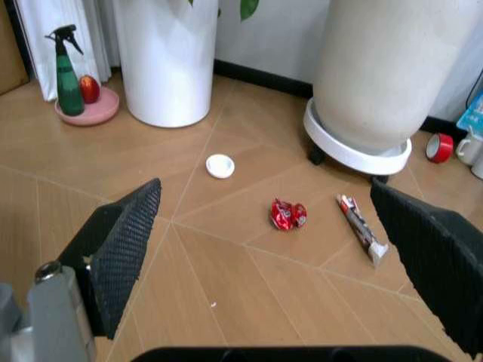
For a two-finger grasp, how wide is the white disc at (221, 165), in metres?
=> 0.10 m
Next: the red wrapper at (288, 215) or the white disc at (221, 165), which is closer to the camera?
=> the red wrapper
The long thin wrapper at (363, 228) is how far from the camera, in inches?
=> 27 in
